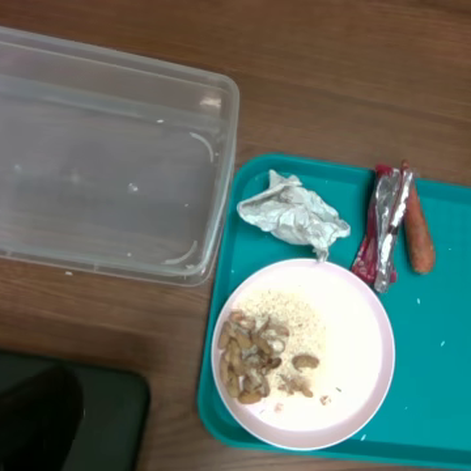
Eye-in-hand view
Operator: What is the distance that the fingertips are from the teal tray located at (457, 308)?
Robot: I'd put it at 43.2 cm.
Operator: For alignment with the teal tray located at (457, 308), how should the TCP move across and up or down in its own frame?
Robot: Move 19.4 cm to the right and 21.1 cm down.
